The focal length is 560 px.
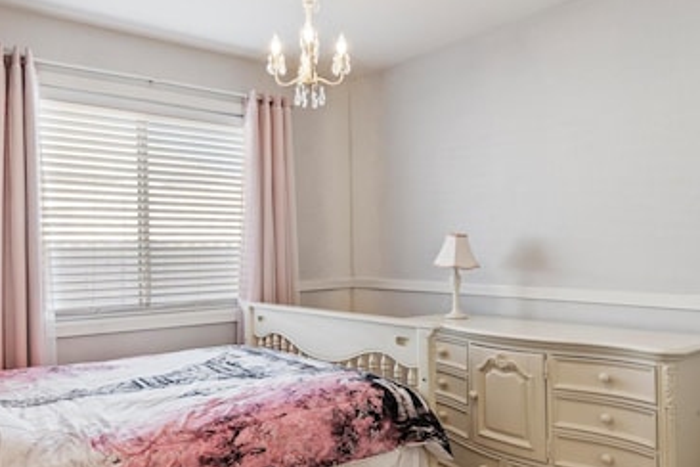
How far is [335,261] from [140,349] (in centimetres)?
154

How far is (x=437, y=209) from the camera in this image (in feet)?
12.1

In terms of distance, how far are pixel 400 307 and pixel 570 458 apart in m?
1.67

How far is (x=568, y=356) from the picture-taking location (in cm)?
241

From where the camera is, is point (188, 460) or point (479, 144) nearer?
point (188, 460)

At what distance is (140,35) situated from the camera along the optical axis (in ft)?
10.4

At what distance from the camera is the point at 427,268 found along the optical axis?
3.74 meters

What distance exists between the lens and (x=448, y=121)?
3.62 m

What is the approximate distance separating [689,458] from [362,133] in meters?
2.76

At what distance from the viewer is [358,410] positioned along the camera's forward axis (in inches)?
82.7

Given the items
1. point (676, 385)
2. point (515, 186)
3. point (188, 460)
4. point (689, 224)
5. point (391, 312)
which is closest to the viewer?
point (188, 460)

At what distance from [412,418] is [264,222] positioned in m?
1.73

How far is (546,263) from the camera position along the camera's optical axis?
3.11 m

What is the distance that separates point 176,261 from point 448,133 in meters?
1.87

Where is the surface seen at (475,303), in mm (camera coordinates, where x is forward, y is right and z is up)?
(3416, 733, -420)

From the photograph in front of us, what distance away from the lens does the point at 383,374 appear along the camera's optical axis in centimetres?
250

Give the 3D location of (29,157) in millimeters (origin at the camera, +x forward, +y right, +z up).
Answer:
(2677, -1599, 375)

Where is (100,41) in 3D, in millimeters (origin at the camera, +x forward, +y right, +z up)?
(3041, -1395, 1067)

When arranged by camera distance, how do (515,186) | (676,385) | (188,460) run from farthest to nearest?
(515,186) > (676,385) > (188,460)

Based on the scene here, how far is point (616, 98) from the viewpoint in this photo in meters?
2.87

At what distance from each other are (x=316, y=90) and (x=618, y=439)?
178cm

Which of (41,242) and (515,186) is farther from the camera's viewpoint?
(515,186)

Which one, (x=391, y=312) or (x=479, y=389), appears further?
(x=391, y=312)
